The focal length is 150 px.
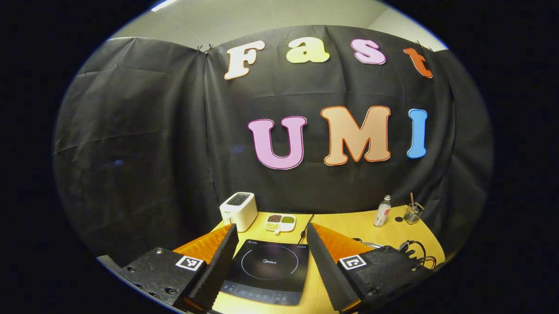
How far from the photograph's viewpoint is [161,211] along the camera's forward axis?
0.544 meters

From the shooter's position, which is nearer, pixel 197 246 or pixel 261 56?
pixel 197 246

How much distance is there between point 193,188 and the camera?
2.543 ft

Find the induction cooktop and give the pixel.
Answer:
[267, 270]

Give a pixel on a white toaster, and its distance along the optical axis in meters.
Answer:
(239,210), 0.626 meters

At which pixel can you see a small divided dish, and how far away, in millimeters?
(280,222), 713 millimeters

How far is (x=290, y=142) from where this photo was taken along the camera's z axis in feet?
2.319

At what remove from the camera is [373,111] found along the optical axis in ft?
1.810

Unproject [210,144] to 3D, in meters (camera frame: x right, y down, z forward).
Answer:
(-0.431, -0.093, 0.865)

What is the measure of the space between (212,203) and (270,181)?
0.455 m

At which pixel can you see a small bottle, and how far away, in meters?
(382,211), 0.514 meters

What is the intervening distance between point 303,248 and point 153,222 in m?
0.728

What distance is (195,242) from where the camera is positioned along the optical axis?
0.304 feet

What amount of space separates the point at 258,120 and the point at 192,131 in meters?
0.423

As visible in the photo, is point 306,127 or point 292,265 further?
point 306,127

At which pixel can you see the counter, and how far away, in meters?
[346, 223], 0.634 meters

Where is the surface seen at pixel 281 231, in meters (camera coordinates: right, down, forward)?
(0.015, 0.406, 0.641)

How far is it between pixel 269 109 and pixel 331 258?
2.380ft

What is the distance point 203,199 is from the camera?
0.830m

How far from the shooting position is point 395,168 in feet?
1.957

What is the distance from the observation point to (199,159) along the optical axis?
0.831 m

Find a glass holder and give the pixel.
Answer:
(412,213)
